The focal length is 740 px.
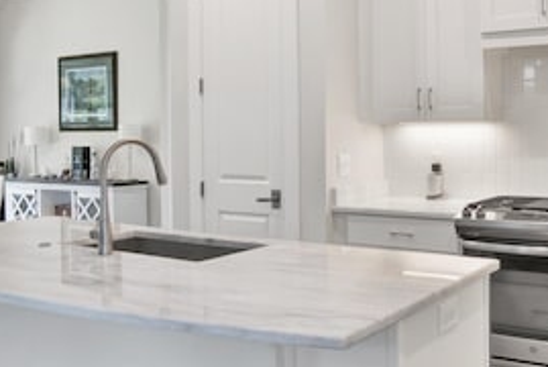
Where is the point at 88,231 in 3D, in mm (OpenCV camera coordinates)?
(-756, 191, 3133)

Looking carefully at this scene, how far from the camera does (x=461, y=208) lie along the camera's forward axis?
3.75m

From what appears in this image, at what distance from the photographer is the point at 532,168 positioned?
3942 mm

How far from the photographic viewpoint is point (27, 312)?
109 inches

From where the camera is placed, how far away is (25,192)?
7.22 metres

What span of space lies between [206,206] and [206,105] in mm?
584

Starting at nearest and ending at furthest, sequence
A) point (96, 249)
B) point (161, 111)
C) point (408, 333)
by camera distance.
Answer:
point (408, 333), point (96, 249), point (161, 111)

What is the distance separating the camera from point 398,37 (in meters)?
4.02

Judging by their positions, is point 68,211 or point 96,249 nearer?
point 96,249

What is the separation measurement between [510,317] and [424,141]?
1192 mm

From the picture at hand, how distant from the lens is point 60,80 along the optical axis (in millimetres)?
7586

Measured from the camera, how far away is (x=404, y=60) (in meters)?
4.01

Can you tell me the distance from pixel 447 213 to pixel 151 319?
2207 mm

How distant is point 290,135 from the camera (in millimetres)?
3974

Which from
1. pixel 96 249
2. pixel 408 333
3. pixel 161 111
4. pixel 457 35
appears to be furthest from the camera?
pixel 161 111

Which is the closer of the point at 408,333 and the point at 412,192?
the point at 408,333

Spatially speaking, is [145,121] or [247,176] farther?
[145,121]

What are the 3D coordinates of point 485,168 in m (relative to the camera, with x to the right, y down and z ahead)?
(1.18, -0.09, 4.09)

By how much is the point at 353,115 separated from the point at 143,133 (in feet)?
10.7

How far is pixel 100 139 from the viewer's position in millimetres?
7263

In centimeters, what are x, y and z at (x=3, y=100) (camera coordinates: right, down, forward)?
(-292, -91, 821)

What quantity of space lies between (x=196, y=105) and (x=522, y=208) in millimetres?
1919

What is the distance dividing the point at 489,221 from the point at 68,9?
5.43 meters
